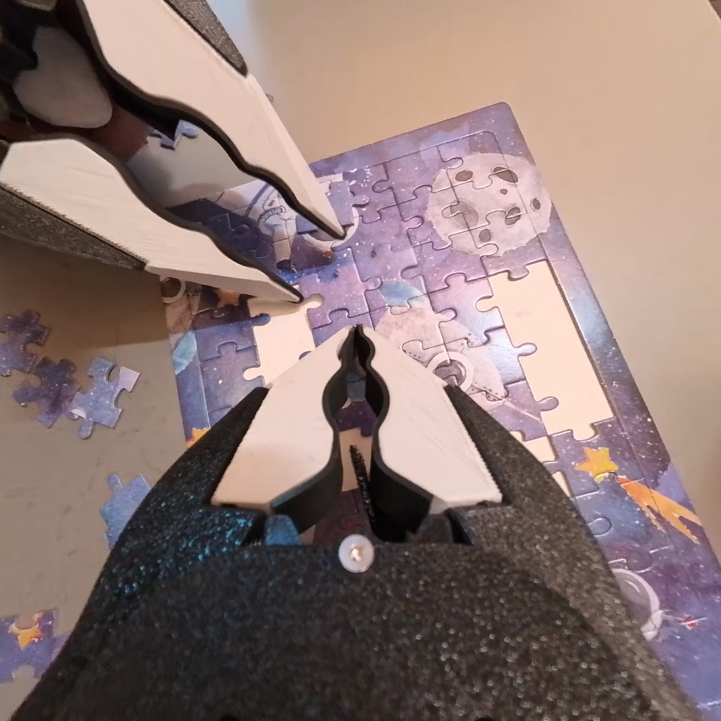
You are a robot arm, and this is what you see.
> Determine whether point <454, 20> is located at a distance greater than 40 centimeters from the camera. Write 1 for yes and 0 for no.
0
> Determine whether point <326, 386> is located at a distance greater than 4 centimeters from the camera. Write 1 for yes and 0 for no.
1
> Determine whether point <30, 159> is located at a distance greater than 20 centimeters from the camera. Write 1 for yes and 0 for no.
0
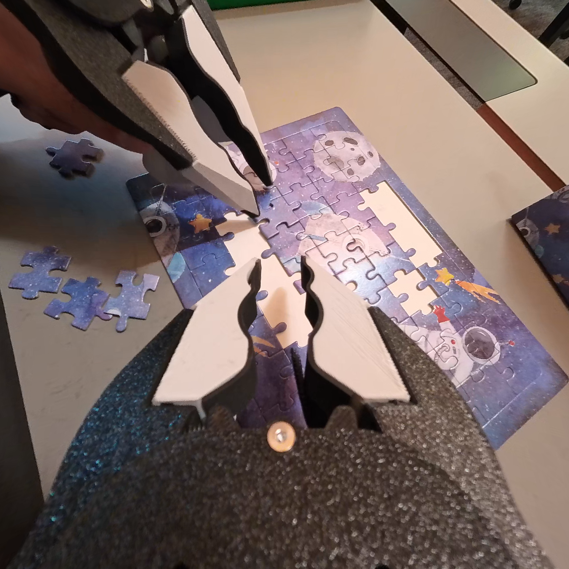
> Determine whether point <292, 552> is located at a distance greater than 9 centimeters from the camera. Write 1 for yes and 0 for no.
0
> Determine whether point <40, 518> is located at a distance greater than 10 centimeters from the camera. Write 1 for yes and 0 for no.
0
> Determine whether point <193, 377> is located at a distance greater than 4 centimeters from the camera. Write 1 for yes and 0 for no.
1
